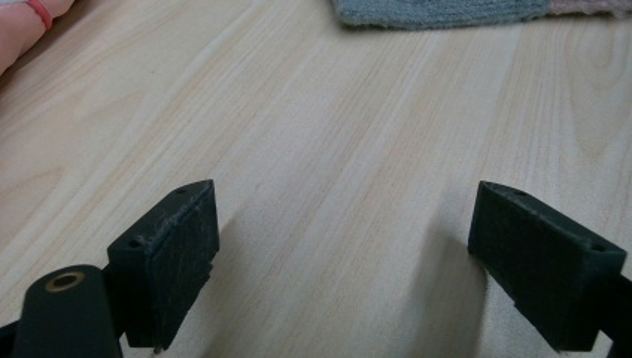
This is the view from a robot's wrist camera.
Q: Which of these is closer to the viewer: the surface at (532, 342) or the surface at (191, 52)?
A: The surface at (532, 342).
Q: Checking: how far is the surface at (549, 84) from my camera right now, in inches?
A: 5.4 in.
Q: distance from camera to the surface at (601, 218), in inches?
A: 4.3 in.
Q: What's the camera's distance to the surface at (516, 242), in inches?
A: 2.9 in.
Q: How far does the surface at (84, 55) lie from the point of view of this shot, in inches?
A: 5.6 in.
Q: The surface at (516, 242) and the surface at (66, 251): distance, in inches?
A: 5.1 in.
